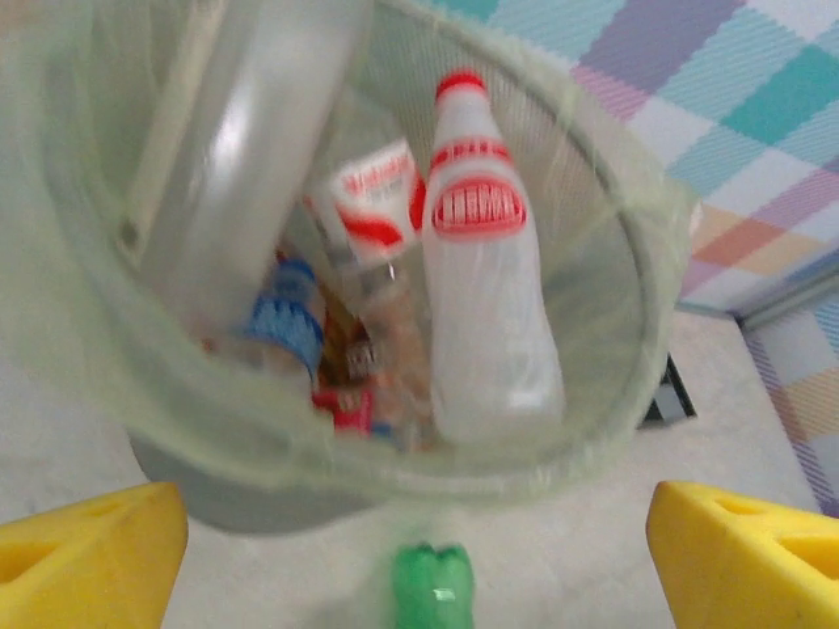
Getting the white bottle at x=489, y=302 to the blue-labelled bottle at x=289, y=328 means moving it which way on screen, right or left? left
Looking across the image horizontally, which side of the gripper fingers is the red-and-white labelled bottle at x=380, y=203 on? left
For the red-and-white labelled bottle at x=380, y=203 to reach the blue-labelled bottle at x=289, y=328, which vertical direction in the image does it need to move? down
